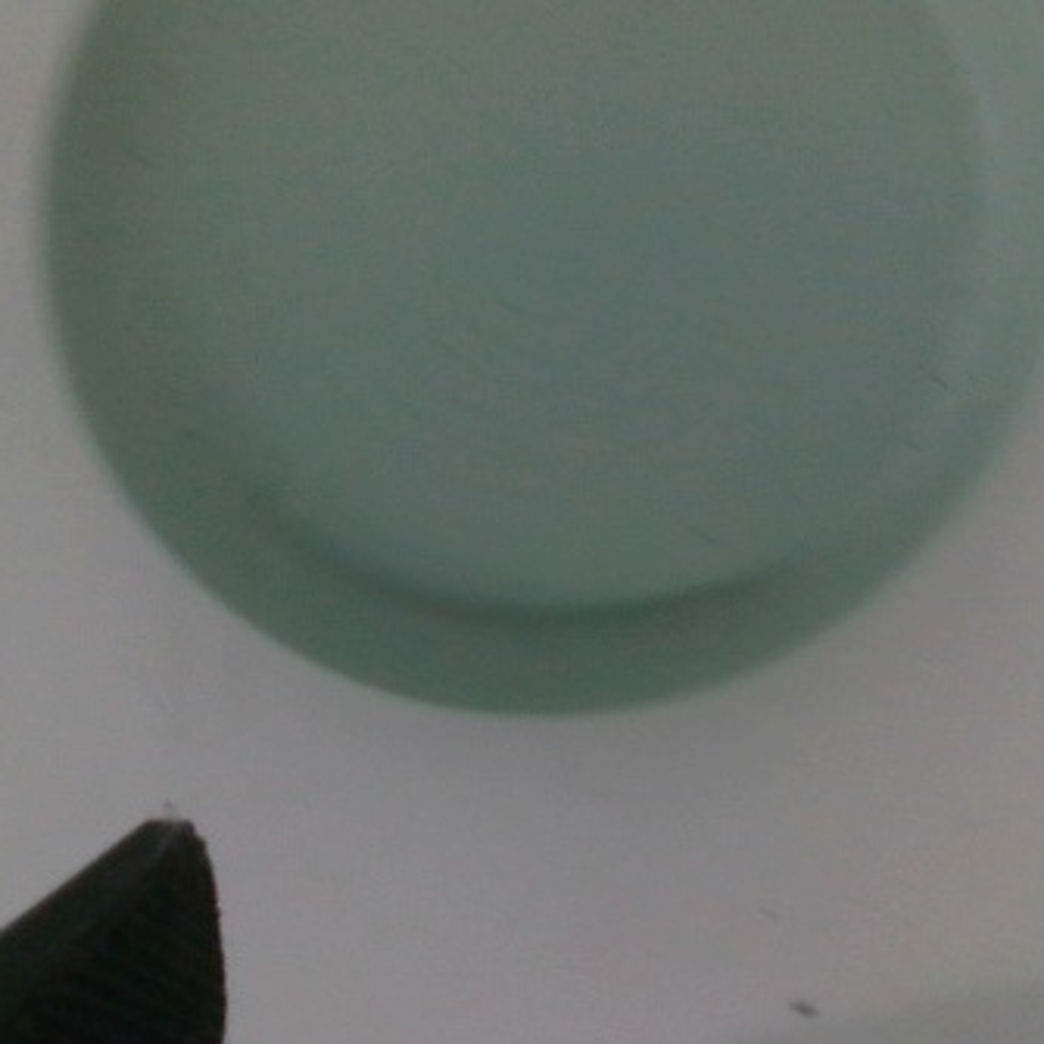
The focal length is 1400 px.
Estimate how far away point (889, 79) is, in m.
0.269
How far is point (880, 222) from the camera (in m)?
0.269
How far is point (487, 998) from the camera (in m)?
0.271
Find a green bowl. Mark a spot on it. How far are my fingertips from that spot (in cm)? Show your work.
Where the fingertips would meet: at (636, 948), depth ≈ 11.9 cm
Green bowl: at (553, 285), depth ≈ 26.9 cm
Ahead = object depth - fingertip depth = 26.9 - 11.9 = 15.0 cm
Right of the fingertips ≈ -0.7 cm
Down from the fingertips ≈ -8.6 cm
Distance = sqrt(ahead^2 + right^2 + down^2) = sqrt(15.0^2 + (-0.7)^2 + (-8.6)^2) = 17.3 cm
